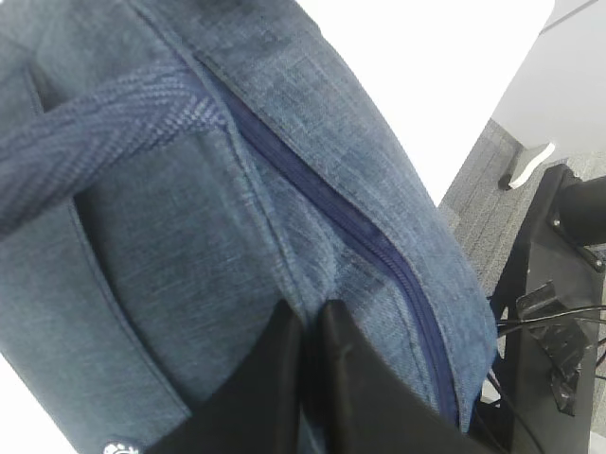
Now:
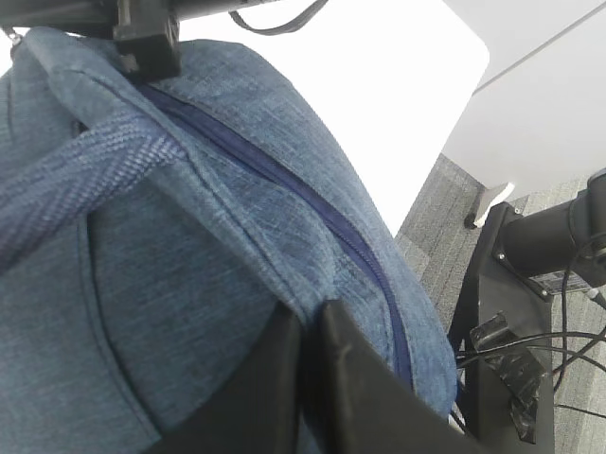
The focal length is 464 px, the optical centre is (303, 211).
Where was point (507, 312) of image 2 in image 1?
[557, 282]
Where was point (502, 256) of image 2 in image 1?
[557, 223]
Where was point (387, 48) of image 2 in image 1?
out of view
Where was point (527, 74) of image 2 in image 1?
[583, 25]
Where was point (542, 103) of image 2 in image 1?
[595, 58]
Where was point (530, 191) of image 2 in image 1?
[570, 153]
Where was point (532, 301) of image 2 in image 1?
[585, 271]
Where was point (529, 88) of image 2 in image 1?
[583, 41]
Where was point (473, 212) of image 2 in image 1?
[509, 172]
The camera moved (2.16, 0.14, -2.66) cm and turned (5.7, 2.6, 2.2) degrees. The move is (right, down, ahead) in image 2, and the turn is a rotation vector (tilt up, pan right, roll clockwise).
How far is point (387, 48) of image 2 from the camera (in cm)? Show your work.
In image 1: out of view, so can't triangulate
Estimated depth ≈ 64.9 cm
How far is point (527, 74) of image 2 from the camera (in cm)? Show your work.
In image 1: (583, 25)
Lens distortion: small
Without the rotation = (583, 25) rotated by (-5.7, -2.6, -2.2) degrees = (540, 71)
Shift in x = 540 - 527 = 13 px
Pixels from centre = 540 - 303 = 237 px
Depth = (focal length * move right - pixels from centre * move ahead) / shift = (464 * 2.16 - 237 * (-2.66)) / 13 = (1002.24 - (-630.42)) / 13 = 1632.66 / 13 = 125.6 cm
